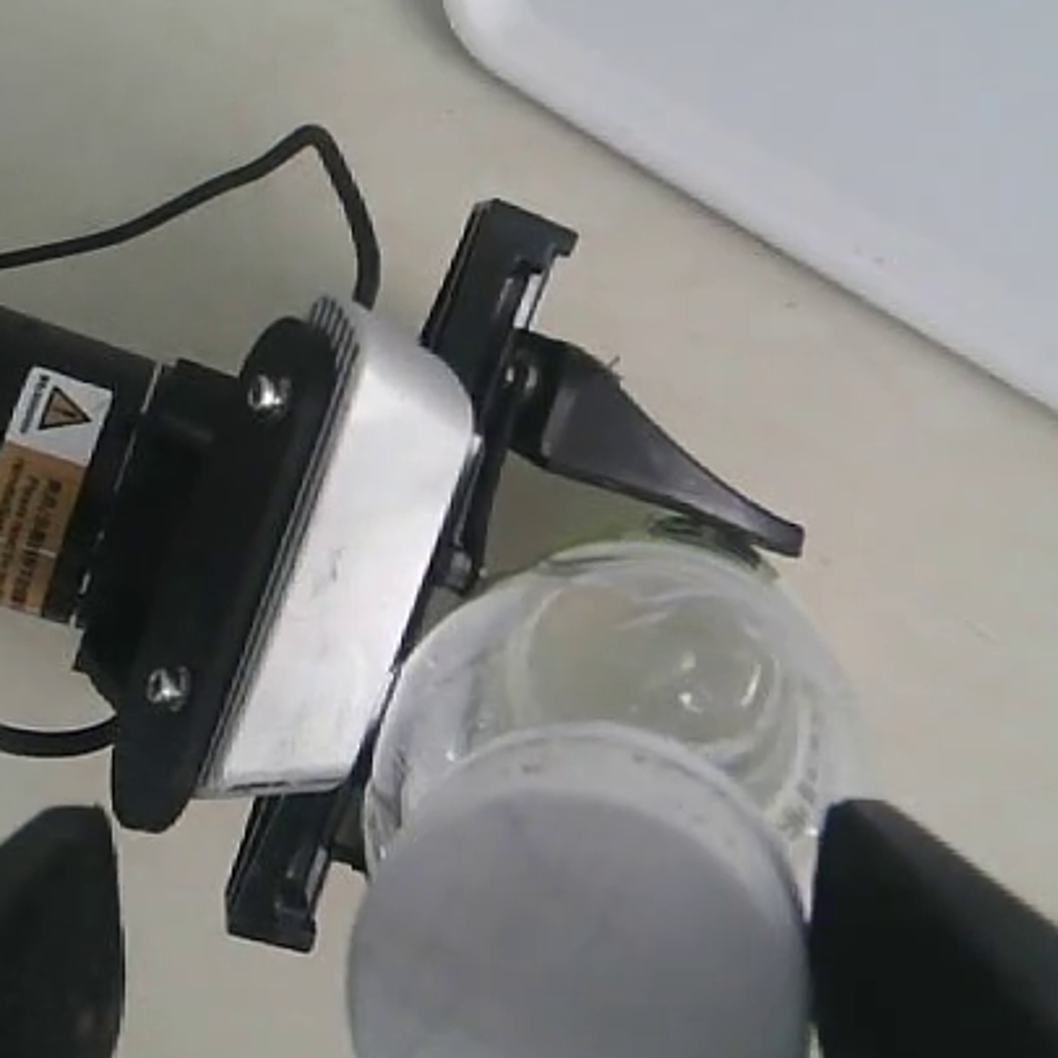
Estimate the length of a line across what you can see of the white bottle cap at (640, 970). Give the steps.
True span ≈ 3.7 cm
Edge pixels: (350, 970), (806, 970)
Span in pixels = 806 − 350 = 456 px
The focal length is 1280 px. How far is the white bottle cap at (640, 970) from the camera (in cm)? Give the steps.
Distance = focal length × true span / span in pixels = 1280 × 3.7 / 456 = 10.4 cm
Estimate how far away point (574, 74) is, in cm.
33.0
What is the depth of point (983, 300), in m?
0.313
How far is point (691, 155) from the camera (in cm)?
32.5
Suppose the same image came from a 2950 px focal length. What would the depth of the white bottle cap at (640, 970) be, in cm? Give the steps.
Distance = focal length × true span / span in pixels = 2950 × 3.7 / 456 = 23.9 cm
